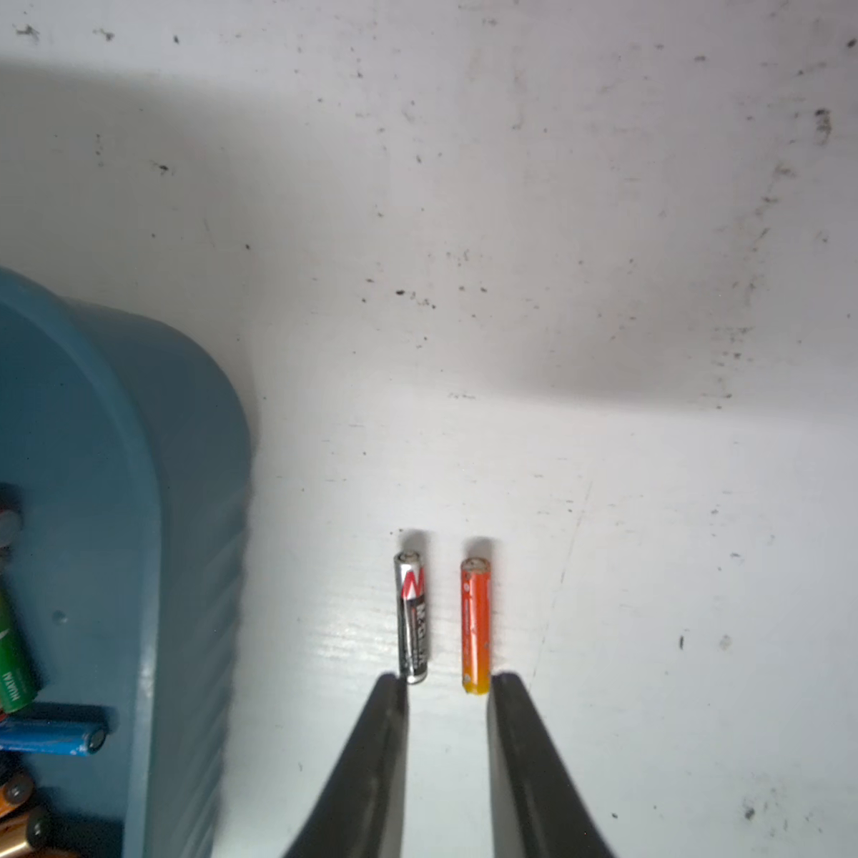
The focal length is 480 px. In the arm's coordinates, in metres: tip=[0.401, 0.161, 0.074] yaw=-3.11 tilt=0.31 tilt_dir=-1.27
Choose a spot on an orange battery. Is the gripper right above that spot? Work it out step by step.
Orange battery: pixel (475, 573)
Spot straight below the gripper: (456, 551)
Error right in the picture: about 0.007 m
Error up in the picture: about -0.003 m
Picture right, in the arm's axes = (cos(yaw), sin(yaw)) = (cos(-3.11), sin(-3.11)) = (-1.000, -0.032)
Picture up, in the arm's axes = (-sin(yaw), cos(yaw)) = (0.032, -1.000)
Move = error right * picture right + error up * picture up = 0.007 * (-1.000, -0.032) + (-0.003) * (0.032, -1.000) = (-0.007, 0.003) m
New position = tip + move = (0.401, 0.161) + (-0.007, 0.003) = (0.394, 0.164) m
Length of the move = sqrt((-0.007)^2 + 0.003^2) = 0.008 m
Lined up (within 0.02 m)? 0.008 < 0.02, so yes
